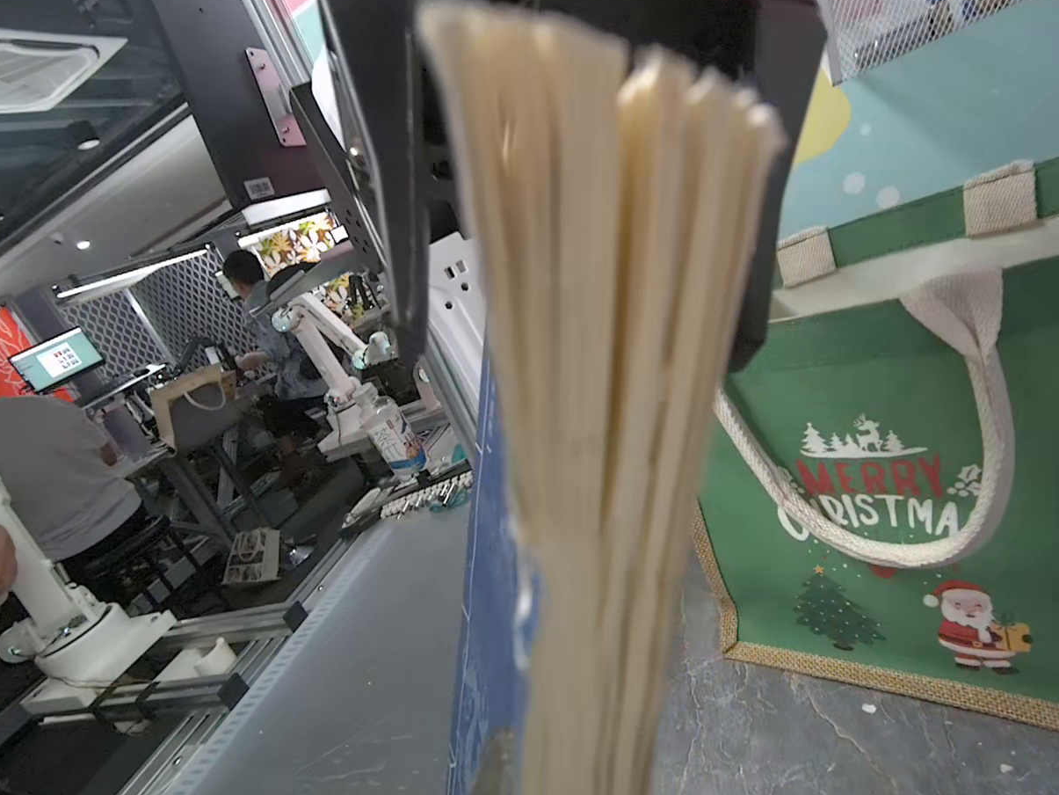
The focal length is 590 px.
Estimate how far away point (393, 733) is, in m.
0.53
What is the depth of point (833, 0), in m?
0.45
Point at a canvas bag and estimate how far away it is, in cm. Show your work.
Location: (852, 551)
Endpoints: (934, 196), (950, 704)
Size in the image = √((950 − 934)² + (704 − 196)²) = 508 px
Actual size ≈ 30.4 cm
Distance from the camera = focal length × actual size / size in the image = 590 × 30.4 / 508 = 35.3 cm
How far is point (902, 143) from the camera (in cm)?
59.3
